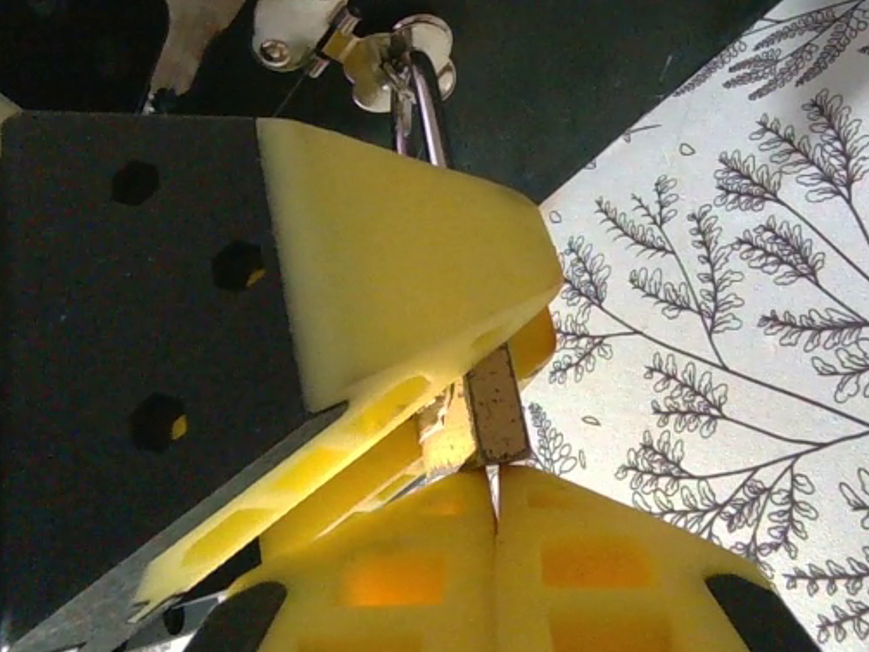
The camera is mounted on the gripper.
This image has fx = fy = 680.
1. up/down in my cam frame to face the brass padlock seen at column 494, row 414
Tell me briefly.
It's up.
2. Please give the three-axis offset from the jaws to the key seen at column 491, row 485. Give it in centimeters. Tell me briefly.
0.0 cm left, 0.9 cm up and 0.6 cm back to get there.
